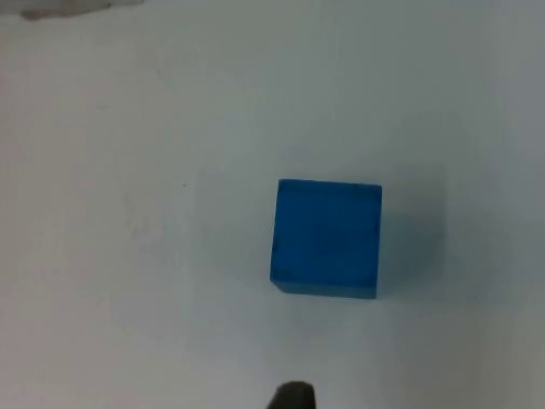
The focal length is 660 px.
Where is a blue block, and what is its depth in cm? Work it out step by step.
Location: (325, 253)
Edges: (275, 235), (379, 242)
Span in the image = √((379 − 275)² + (242 − 235)²) = 104 px
Actual span ≈ 4.9 cm
Depth = focal length × actual span ÷ span in the image = 660 × 4.9 ÷ 104 = 31.1 cm
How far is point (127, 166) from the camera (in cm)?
37.3
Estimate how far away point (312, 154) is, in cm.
36.9
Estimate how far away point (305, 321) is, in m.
0.350
